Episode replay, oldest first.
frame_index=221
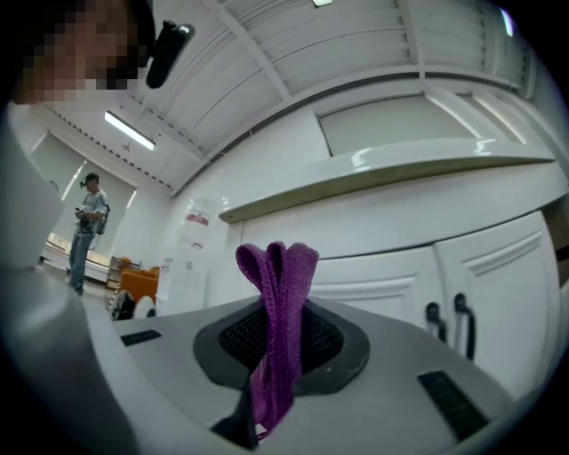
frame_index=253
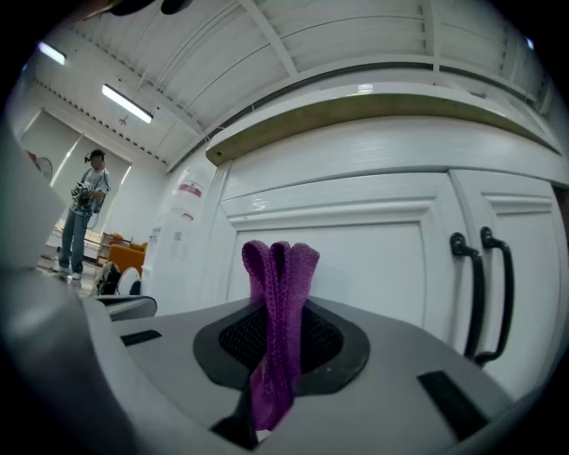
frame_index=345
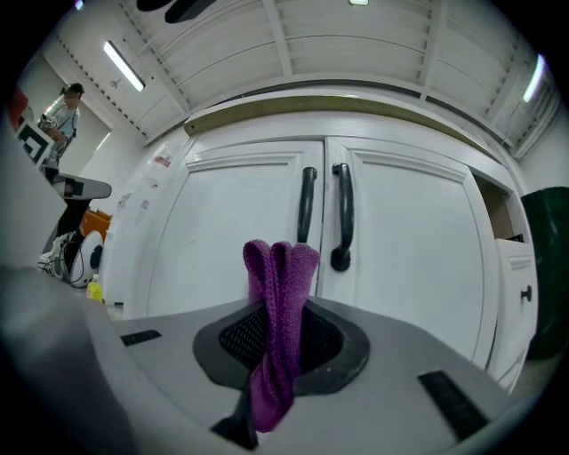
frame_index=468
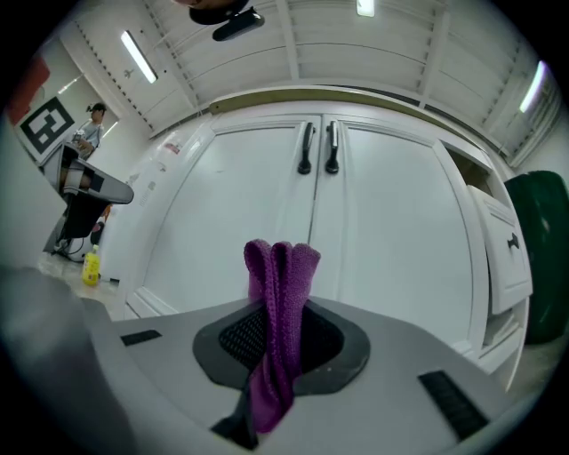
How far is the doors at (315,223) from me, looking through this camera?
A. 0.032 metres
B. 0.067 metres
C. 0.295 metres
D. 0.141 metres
D
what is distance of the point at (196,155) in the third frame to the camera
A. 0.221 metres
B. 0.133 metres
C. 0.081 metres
A
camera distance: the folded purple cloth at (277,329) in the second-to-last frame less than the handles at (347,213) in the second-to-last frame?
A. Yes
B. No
A
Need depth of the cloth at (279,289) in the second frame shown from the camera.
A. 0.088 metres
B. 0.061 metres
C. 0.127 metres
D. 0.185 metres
A
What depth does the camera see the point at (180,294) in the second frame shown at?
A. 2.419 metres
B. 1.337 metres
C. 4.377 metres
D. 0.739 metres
D
